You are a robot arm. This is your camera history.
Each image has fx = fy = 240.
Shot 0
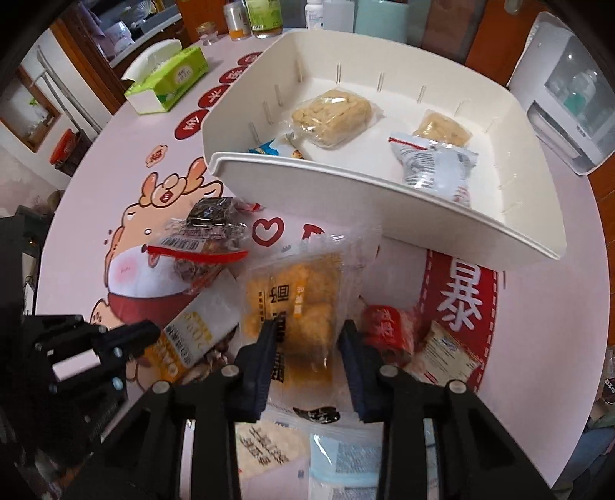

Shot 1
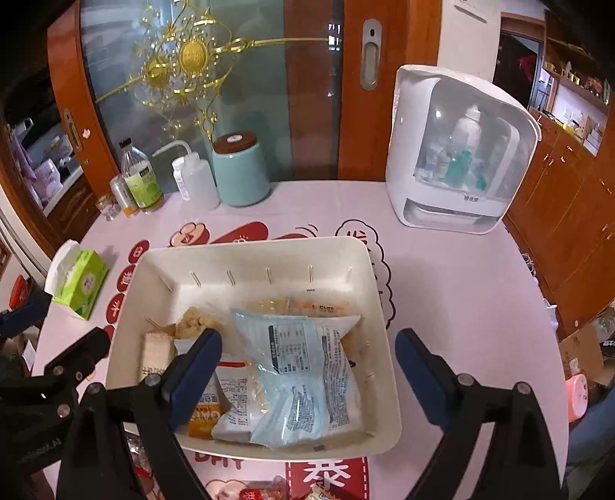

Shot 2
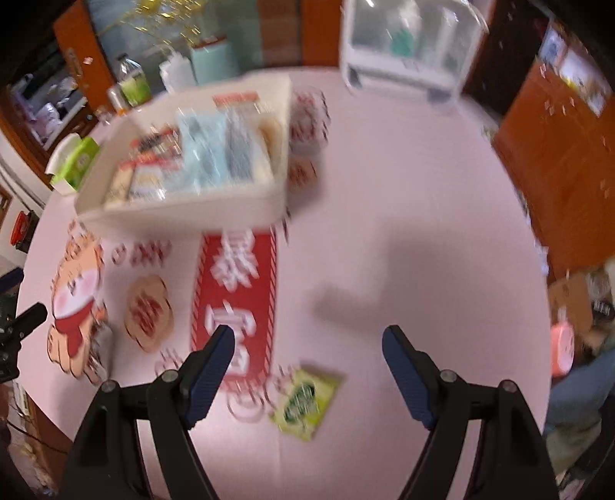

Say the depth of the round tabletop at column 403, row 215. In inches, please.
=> Around 11.0 inches.
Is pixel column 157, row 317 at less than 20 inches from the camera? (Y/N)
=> Y.
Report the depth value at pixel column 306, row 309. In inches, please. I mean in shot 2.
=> Around 9.4 inches.
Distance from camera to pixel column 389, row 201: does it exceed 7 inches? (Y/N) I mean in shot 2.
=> Y.
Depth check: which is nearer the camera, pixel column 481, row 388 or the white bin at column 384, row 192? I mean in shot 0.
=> The white bin at column 384, row 192.
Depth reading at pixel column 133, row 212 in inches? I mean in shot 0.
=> Around 9.1 inches.
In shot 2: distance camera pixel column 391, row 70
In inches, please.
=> Around 12.0 inches.
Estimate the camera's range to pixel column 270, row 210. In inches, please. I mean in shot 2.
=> Around 8.8 inches.
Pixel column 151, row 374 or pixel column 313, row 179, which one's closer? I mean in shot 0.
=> Pixel column 313, row 179.
